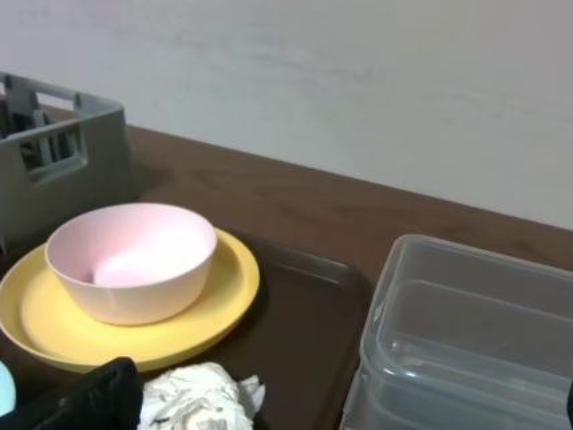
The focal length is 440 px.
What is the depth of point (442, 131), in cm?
56.1
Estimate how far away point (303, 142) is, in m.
0.615
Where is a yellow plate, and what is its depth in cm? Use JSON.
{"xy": [75, 342], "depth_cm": 29.4}
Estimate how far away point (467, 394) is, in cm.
17.6
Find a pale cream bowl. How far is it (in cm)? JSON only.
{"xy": [129, 253], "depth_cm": 36.5}
